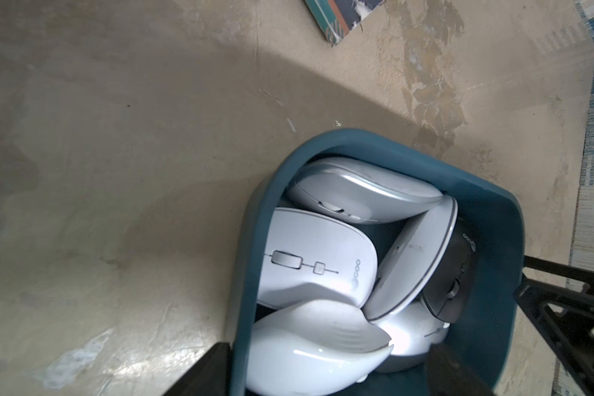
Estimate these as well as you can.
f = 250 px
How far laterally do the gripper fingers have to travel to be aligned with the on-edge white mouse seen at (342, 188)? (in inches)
0.2 right
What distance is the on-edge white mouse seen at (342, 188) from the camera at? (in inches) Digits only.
5.3
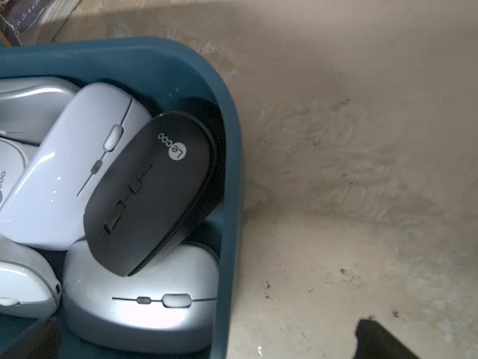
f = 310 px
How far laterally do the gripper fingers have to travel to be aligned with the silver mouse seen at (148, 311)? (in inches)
1.3 left
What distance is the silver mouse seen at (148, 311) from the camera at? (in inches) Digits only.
6.7
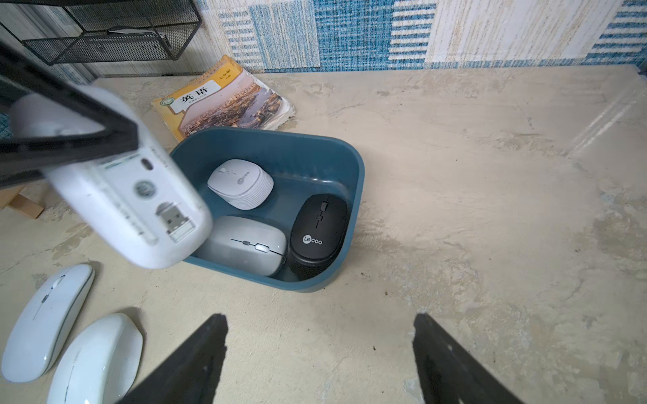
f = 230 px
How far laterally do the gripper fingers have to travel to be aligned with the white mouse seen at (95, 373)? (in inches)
7.9 left
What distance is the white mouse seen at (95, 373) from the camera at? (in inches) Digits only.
8.0
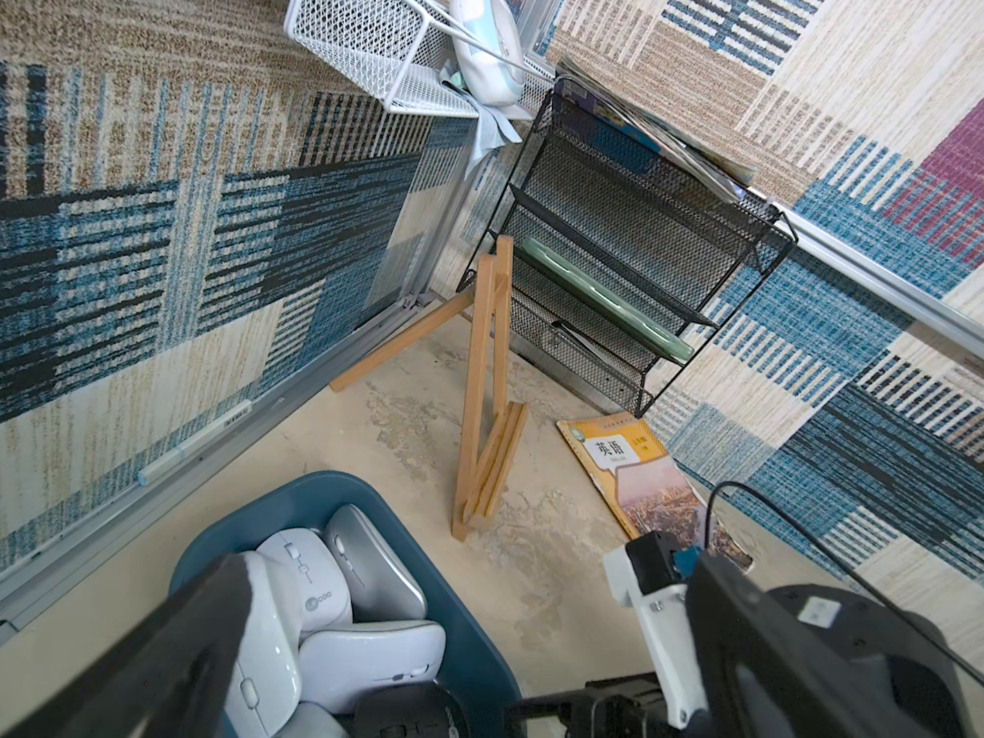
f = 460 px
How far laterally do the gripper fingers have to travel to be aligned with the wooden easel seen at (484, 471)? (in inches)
0.4 right
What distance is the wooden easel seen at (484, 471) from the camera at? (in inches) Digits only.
19.4
